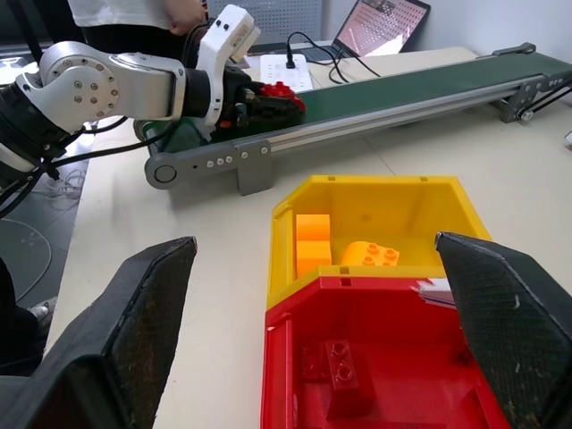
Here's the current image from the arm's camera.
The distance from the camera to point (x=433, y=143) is 51.6 centimetres.
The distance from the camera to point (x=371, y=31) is 133.9 centimetres.
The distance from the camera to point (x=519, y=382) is 6.8 centimetres.
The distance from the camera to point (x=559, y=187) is 44.6 centimetres.
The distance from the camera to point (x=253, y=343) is 28.3 centimetres.
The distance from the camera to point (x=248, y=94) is 37.3 centimetres.
